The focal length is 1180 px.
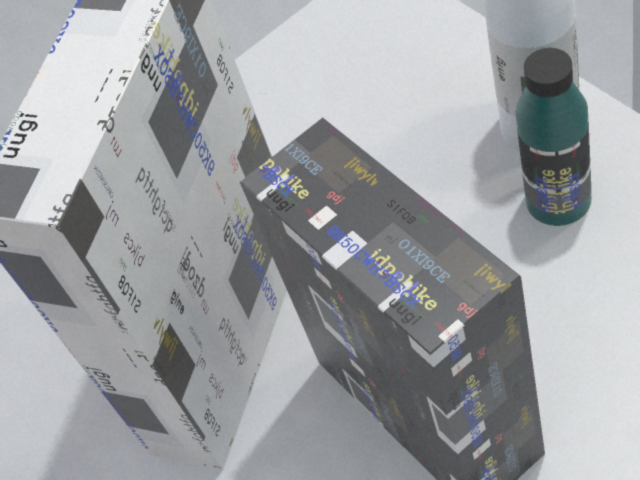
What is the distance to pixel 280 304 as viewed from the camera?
0.847 m

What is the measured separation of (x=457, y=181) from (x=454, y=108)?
0.071 m

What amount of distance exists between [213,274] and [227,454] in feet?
0.442

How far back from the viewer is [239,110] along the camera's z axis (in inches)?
29.03

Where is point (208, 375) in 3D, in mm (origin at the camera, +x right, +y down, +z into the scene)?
(-70, 85, 743)

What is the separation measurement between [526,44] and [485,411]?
10.50 inches

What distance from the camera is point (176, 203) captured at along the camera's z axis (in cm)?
67.1

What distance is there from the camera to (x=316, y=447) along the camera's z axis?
30.73 inches

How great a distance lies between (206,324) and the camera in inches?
28.78

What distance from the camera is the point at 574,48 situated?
809 millimetres

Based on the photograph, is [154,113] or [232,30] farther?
[232,30]

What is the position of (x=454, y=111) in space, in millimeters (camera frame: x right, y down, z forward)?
(104, -100, 918)

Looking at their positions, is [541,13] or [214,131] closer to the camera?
[214,131]

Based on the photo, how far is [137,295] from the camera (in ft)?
2.103

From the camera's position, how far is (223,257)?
74.2 centimetres

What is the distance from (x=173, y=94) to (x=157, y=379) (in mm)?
164

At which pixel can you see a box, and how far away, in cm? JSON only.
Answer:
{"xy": [402, 307], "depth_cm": 58.0}

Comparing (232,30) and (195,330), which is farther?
(232,30)
